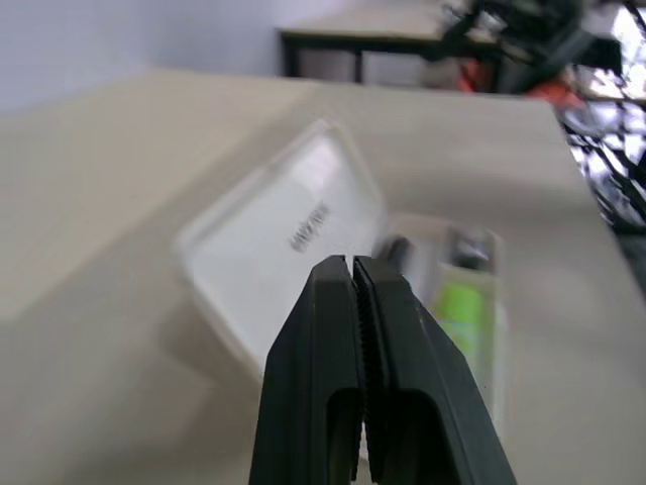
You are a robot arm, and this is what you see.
So how far is the spot at (332, 210) from the spot at (262, 198), in centimetres?
around 6.3 cm
So how far is the spot at (385, 338) from the spot at (316, 328), in centimetres?
around 1.2 cm
So how far is the spot at (342, 290) from the spot at (628, 287), in centimetres?
around 26.7 cm
What's the range from the camera to the spot at (342, 290), in centimetres?
around 7.6 cm
Tell me the distance between the camera and the spot at (628, 287). [centimetres]
around 25.7 cm
Assess if the spot at (611, 249) is at a larger distance from the camera than the spot at (262, 198).
yes
How do the spot at (385, 338) and the spot at (332, 210) compare, which is closer to the camera?
the spot at (385, 338)
is the spot at (316, 328) further away than 10 cm from cam
no
